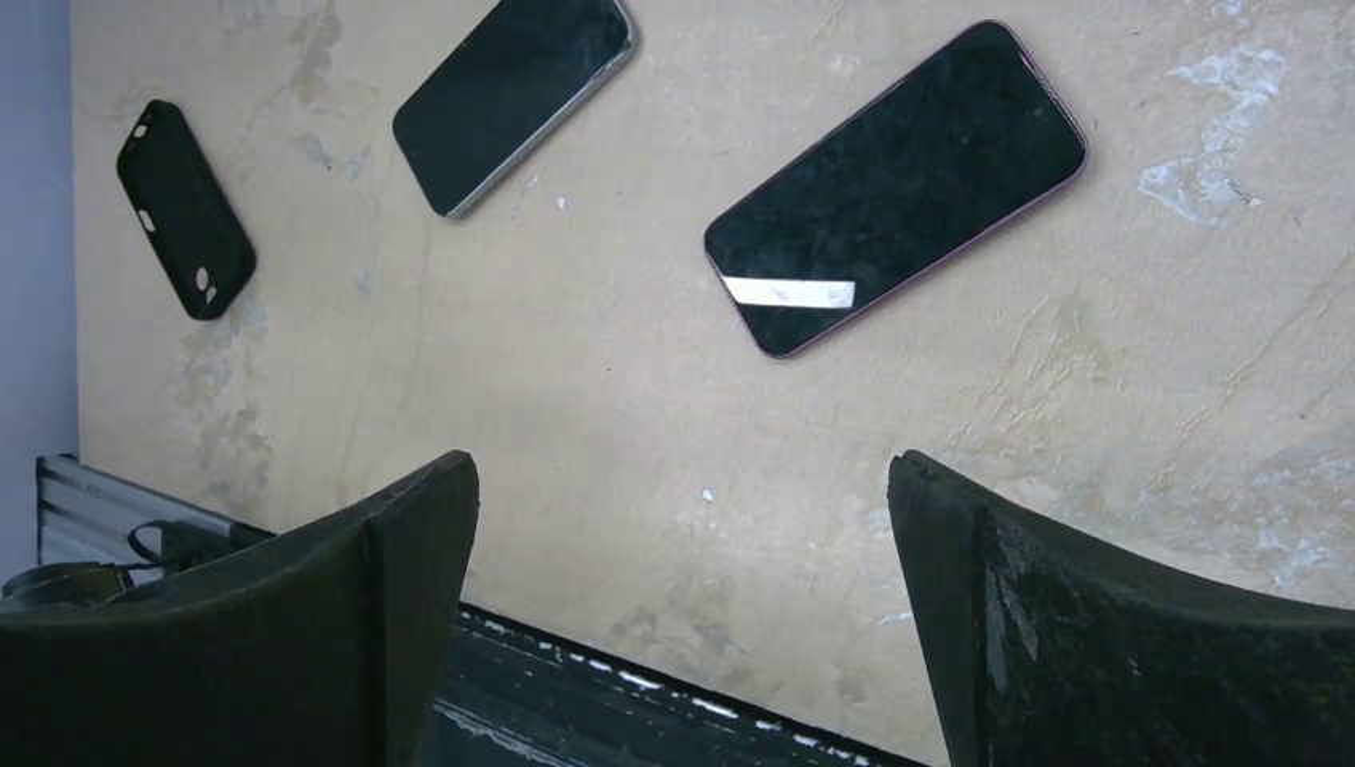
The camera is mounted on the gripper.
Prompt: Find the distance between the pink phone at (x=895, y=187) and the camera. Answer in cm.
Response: About 27.4 cm.

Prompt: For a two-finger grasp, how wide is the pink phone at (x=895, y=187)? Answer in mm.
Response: About 69 mm.

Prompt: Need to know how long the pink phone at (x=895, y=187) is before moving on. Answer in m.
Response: About 0.144 m.

